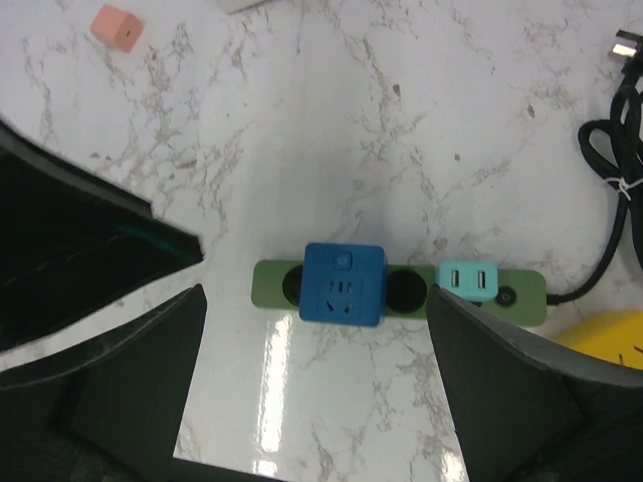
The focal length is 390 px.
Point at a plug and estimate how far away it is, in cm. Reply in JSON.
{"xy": [472, 280], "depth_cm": 27.9}
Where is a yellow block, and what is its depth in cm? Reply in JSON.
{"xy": [610, 335], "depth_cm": 26.9}
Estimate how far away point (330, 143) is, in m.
0.405
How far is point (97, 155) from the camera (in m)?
0.465
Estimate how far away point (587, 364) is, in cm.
7.8
